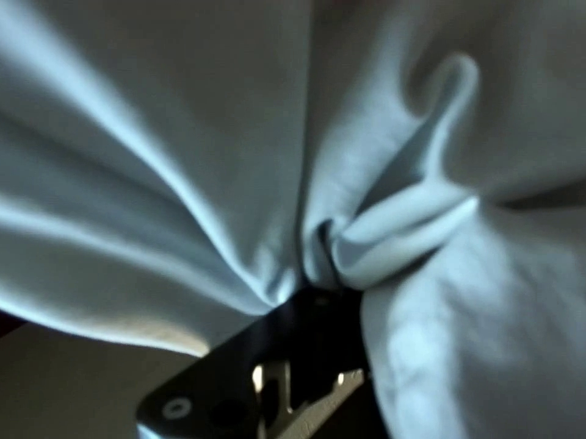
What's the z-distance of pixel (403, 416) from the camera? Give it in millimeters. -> Roughly 72 mm from the viewpoint.
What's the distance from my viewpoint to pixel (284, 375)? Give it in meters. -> About 0.104 m.
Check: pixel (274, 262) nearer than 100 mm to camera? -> no
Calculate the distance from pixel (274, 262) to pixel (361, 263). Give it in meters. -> Roughly 0.025 m in a straight line.
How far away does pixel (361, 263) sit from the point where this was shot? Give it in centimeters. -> Depth: 12.2 cm.
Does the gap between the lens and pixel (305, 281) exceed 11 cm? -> yes
